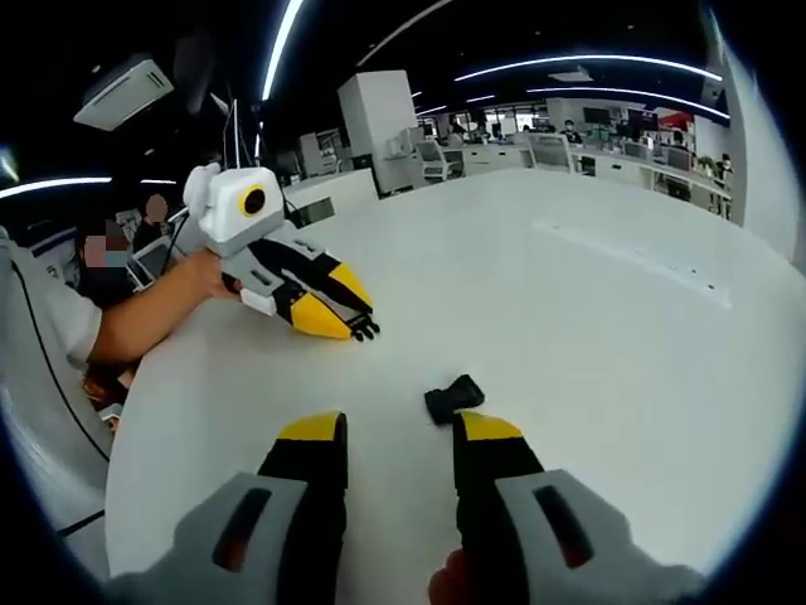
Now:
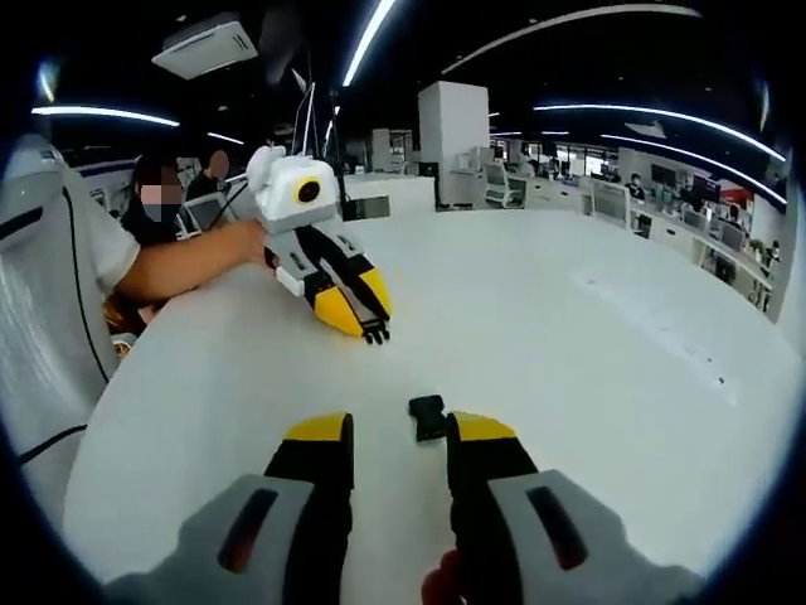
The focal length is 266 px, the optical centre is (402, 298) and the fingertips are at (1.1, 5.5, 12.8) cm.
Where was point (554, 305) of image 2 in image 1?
[531, 257]
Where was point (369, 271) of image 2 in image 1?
[337, 268]
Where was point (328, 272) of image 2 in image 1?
[295, 281]
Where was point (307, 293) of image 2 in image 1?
[280, 308]
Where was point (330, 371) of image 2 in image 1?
[325, 380]
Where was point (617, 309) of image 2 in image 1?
[591, 247]
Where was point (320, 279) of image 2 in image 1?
[289, 290]
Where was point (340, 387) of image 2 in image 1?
[340, 392]
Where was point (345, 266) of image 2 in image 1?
[311, 269]
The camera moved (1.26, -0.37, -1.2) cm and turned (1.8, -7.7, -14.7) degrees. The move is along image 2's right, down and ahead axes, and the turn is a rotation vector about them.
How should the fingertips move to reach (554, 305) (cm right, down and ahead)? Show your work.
In image 1: (531, 257)
Lens distortion: too large to triangulate
Estimated depth ≈ 25.4 cm
Right of the camera ≈ 16.4 cm
Down from the camera ≈ 0.8 cm
Offset = (right, down, depth) − fingertips = (16.4, 0.8, 25.4) − (1.1, 5.5, 12.8) = (15.3, -4.7, 12.6) cm
Between the fingers? no
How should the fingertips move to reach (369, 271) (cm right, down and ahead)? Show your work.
In image 1: (337, 268)
Lens distortion: too large to triangulate
Estimated depth ≈ 25.2 cm
Right of the camera = (x − centre x) × depth ÷ focal length = (369 − 402) × 25.2 ÷ 266 = -3.1 cm
Down from the camera = (y − centre y) × depth ÷ focal length = (271 − 298) × 25.2 ÷ 266 = -2.6 cm
Offset = (right, down, depth) − fingertips = (-3.1, -2.6, 25.2) − (1.1, 5.5, 12.8) = (-4.2, -8.1, 12.4) cm
Between the fingers? no
